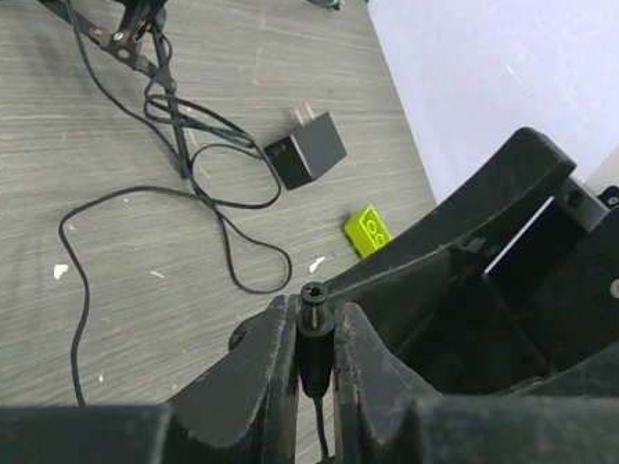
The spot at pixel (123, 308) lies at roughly 14 inches from the camera.
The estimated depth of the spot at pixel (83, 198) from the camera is 14 inches.
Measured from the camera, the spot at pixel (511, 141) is 8 inches away.
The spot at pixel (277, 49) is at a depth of 22 inches.
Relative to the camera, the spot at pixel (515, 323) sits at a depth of 8 inches.
